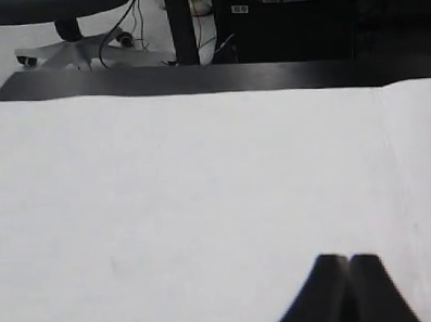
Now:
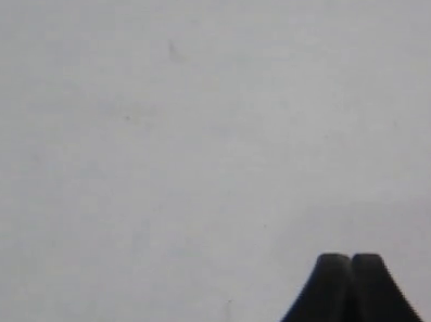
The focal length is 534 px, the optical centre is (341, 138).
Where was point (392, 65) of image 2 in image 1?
[305, 234]
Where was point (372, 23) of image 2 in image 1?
[284, 196]
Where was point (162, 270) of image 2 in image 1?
out of view
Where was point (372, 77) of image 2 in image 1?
[290, 250]
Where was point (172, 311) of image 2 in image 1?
out of view
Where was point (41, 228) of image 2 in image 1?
out of view
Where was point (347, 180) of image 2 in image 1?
out of view
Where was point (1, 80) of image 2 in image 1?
out of view
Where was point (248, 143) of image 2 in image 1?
out of view
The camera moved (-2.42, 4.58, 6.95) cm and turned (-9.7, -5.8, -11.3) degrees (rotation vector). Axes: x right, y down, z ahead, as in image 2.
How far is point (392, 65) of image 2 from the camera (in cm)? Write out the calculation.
Same point in image 1: (305, 234)
Lens distortion: small
Corrected for the turn = (305, 234) rotated by (9.7, 5.8, 11.3) degrees = (350, 139)
Shift in y = 139 − 65 = 74 px
Pixels from centre = 139 − 138 = 1 px
Depth = (focal length × move down − pixels from centre × move ahead) ÷ shift = (534 × 4.58 − 1 × 6.95) ÷ 74 = (2445.72 − 6.95) ÷ 74 = 2438.77 ÷ 74 = 33.0 cm
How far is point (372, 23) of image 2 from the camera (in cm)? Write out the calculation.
Same point in image 1: (284, 196)
Lens distortion: small
Corrected for the turn = (284, 196) rotated by (9.7, 5.8, 11.3) degrees = (337, 99)
Shift in y = 99 − 23 = 76 px
Pixels from centre = 99 − 138 = -39 px
Depth = (focal length × move down − pixels from centre × move ahead) ÷ shift = (534 × 4.58 − (-39) × 6.95) ÷ 76 = (2445.72 − (-271.05)) ÷ 76 = 2716.77 ÷ 76 = 35.7 cm
